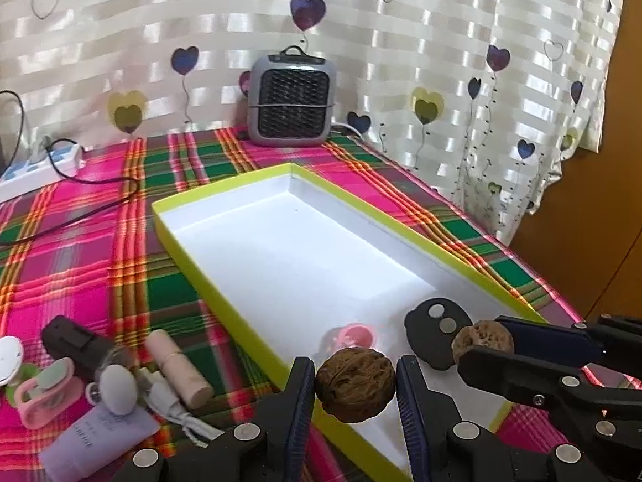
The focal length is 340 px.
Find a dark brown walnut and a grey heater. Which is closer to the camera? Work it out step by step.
Dark brown walnut: pixel (355, 384), depth: about 11.1 cm
Grey heater: pixel (293, 100), depth: about 41.0 cm
Compare the depths: 11.1 < 41.0
Closer: dark brown walnut
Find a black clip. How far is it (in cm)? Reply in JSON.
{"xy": [75, 346], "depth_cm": 14.2}
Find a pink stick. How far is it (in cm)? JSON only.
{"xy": [177, 368], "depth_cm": 15.9}
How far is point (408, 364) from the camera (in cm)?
11.3
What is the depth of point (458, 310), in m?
0.211
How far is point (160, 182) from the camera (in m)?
0.334
